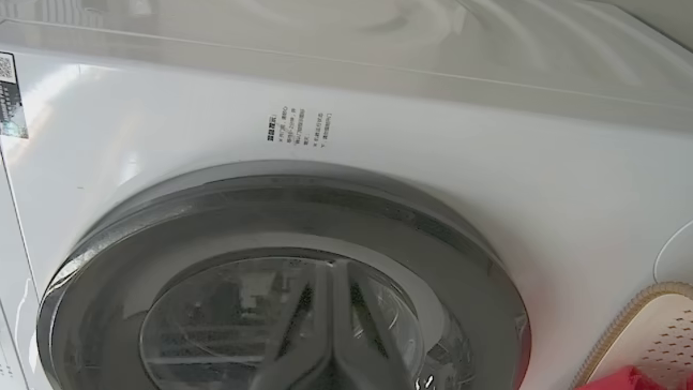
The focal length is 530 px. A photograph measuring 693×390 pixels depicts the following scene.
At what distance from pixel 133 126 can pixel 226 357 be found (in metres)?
0.290

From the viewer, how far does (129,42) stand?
392mm

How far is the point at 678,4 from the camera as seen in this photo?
2.314 feet

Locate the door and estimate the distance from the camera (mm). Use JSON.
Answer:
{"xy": [488, 312], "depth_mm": 473}

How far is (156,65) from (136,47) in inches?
1.16

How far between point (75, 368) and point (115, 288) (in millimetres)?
100

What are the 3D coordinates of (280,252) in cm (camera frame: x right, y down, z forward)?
(-5.9, 4.9, 44.4)

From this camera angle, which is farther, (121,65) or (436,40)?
(436,40)

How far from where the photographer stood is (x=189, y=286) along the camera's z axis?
0.477 metres

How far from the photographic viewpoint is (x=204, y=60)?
384 millimetres

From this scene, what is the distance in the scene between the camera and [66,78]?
1.205 ft

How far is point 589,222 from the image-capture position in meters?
0.467

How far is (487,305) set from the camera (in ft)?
1.532

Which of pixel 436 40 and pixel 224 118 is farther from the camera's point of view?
pixel 436 40

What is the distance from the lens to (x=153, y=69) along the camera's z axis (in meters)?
0.370

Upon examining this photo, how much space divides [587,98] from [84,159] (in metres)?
0.410

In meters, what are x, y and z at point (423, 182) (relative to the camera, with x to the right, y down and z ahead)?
(0.061, -0.010, 0.436)
